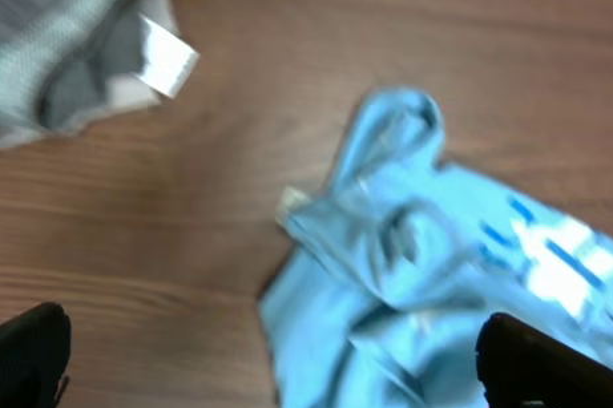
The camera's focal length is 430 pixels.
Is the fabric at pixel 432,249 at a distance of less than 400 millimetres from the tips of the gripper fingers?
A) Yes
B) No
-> A
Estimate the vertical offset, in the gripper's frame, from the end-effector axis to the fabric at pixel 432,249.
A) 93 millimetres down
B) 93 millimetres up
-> A
